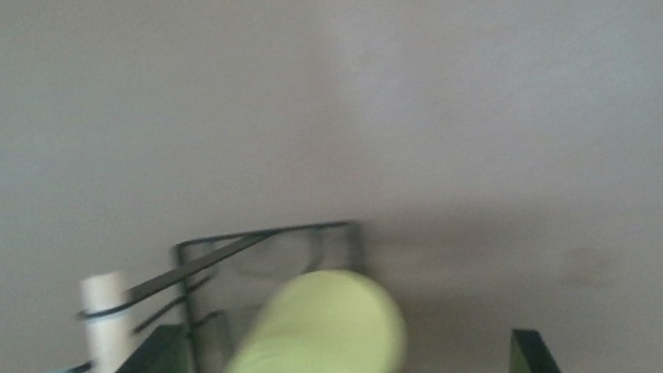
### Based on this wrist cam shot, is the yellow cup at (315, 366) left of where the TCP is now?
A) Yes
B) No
A

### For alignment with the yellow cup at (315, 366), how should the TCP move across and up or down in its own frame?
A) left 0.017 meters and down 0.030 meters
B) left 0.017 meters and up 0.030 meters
A

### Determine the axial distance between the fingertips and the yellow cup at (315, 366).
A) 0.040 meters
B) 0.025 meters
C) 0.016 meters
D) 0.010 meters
A

